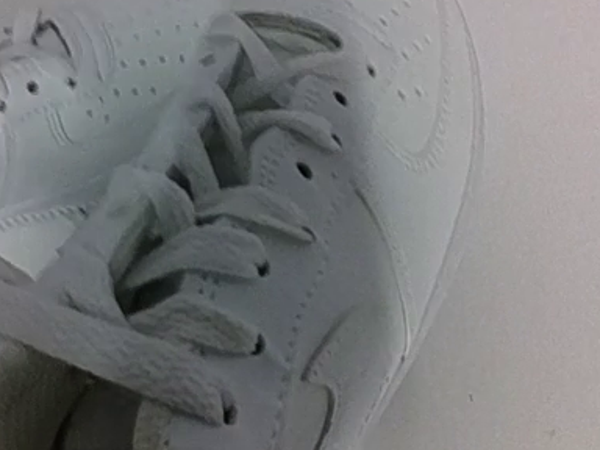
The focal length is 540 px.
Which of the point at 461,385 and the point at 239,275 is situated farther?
the point at 461,385

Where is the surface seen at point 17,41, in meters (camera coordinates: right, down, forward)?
(-0.099, -0.067, 0.166)

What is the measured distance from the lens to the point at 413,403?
8.20 inches

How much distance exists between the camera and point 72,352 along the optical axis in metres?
0.068

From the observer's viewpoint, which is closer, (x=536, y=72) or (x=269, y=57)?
(x=269, y=57)

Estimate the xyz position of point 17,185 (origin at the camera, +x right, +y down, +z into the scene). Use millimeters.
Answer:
(-108, -16, 186)

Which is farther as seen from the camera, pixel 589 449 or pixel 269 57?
pixel 589 449

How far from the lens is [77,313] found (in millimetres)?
71

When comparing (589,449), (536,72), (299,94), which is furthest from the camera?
(536,72)

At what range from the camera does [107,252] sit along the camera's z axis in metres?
0.080

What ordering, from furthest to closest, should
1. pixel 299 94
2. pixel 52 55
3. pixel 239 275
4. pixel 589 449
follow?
1. pixel 589 449
2. pixel 52 55
3. pixel 299 94
4. pixel 239 275

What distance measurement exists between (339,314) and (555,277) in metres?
0.160

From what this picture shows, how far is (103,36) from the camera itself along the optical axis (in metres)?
0.180

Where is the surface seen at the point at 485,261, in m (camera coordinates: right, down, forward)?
(0.081, 0.016, 0.225)

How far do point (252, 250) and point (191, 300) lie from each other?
0.054 ft

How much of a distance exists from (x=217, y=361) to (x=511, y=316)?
0.581 ft

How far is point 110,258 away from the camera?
0.079m

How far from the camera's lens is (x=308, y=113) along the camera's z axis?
0.117 meters

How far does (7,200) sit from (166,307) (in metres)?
0.150

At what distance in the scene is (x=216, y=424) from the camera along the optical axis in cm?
6.9

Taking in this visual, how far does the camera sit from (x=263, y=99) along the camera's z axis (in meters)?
0.120

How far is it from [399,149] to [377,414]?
12.2 cm

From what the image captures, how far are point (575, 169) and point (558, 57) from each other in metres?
0.064
